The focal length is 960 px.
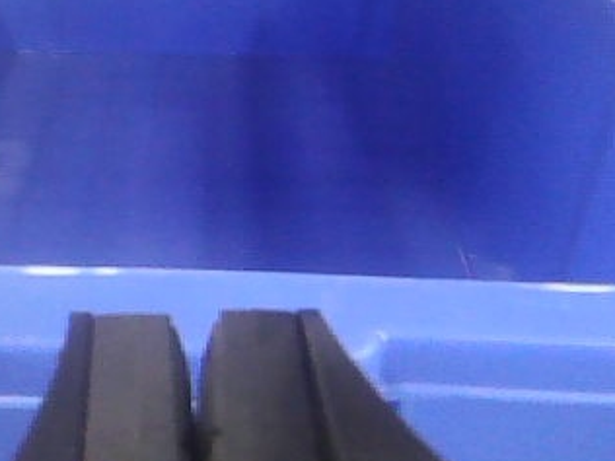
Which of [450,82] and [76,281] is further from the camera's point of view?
[450,82]

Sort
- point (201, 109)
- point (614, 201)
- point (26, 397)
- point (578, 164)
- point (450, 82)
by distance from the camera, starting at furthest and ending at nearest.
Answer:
point (201, 109), point (450, 82), point (578, 164), point (614, 201), point (26, 397)

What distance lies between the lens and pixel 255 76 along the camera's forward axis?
0.604 metres

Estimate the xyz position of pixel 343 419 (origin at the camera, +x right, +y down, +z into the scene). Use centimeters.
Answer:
(0.3, 1.7, 9.2)

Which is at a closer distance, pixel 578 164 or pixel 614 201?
pixel 614 201

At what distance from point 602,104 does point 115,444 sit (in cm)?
27.6

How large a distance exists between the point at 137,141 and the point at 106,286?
0.365 meters

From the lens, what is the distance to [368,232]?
481 mm

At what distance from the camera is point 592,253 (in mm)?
337

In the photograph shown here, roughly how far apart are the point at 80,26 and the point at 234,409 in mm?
551

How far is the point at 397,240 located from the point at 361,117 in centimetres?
11.8

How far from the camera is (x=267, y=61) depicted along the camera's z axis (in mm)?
623

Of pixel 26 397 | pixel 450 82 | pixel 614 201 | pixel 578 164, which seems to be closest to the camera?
pixel 26 397

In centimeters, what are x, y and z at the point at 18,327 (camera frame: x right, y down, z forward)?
(-5.0, 1.7, 16.8)

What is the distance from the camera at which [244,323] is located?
0.105 m

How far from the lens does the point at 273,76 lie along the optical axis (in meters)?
0.606

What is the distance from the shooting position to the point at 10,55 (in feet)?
1.983

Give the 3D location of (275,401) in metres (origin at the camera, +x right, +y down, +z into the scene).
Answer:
(-0.003, 0.016, 0.095)

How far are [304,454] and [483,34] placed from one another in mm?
388

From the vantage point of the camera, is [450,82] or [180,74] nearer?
[450,82]

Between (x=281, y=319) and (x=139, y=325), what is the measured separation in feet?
0.051

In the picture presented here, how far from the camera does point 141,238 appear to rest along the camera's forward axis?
0.462 meters

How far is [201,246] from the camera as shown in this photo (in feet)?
1.511
